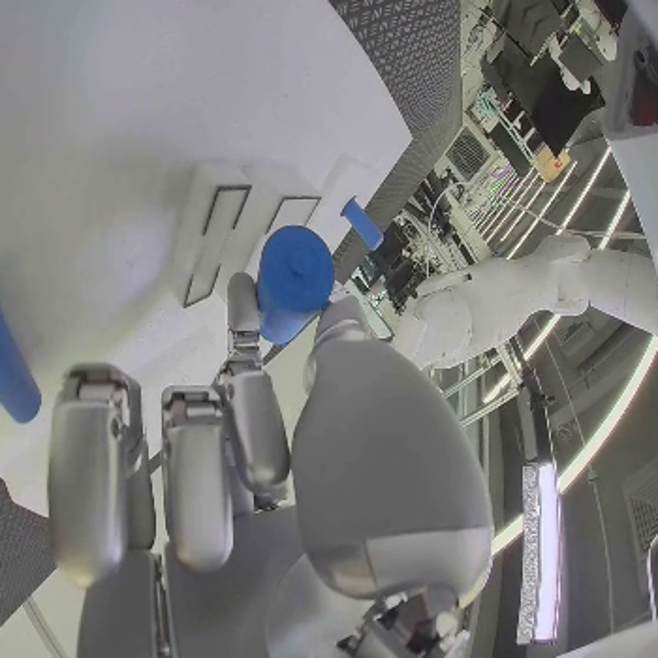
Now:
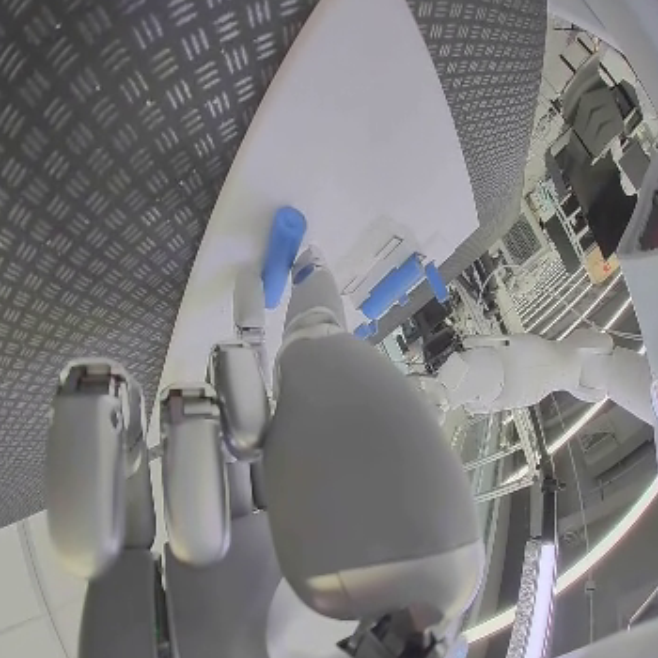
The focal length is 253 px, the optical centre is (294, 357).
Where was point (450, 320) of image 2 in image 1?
[407, 251]
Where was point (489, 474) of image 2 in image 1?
[473, 394]
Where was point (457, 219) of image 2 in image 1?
[374, 131]
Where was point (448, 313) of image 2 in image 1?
[404, 244]
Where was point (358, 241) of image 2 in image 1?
[172, 223]
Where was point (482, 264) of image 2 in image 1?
[430, 185]
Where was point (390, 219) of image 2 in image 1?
[219, 161]
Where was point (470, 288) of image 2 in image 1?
[421, 214]
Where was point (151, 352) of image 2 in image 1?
out of view
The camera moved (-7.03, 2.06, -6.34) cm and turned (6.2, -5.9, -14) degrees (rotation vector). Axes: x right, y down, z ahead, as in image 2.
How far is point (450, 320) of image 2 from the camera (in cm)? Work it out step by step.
In image 1: (407, 251)
Lens distortion: too large to triangulate
Depth by eye ≈ 157.4 cm
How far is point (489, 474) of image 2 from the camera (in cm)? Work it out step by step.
In image 1: (473, 394)
Lens distortion: too large to triangulate
Depth by eye ≈ 196.9 cm
